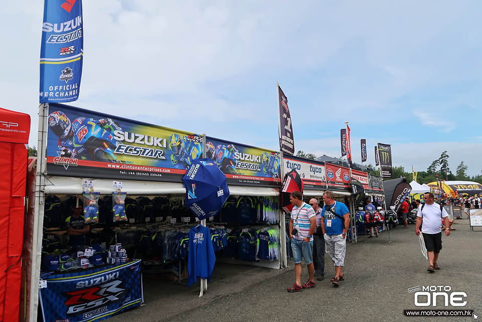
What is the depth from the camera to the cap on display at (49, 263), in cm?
466.8
